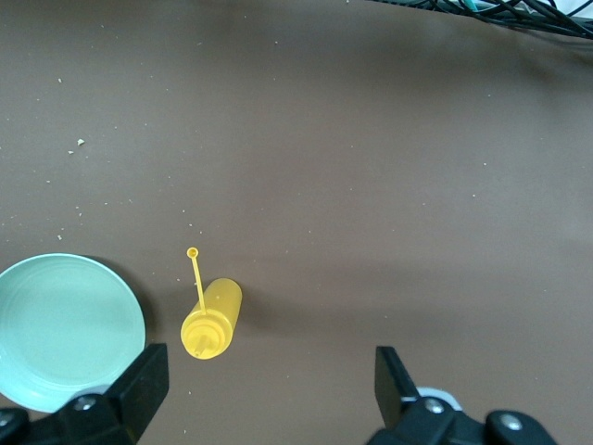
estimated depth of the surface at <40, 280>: 44 centimetres
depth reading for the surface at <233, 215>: 47 centimetres
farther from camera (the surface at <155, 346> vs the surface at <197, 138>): the surface at <197, 138>
